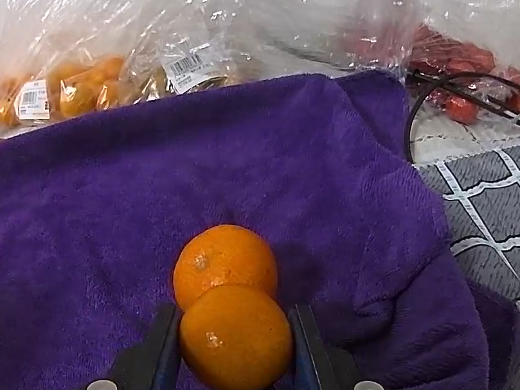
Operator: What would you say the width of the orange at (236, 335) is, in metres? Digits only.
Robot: 0.029
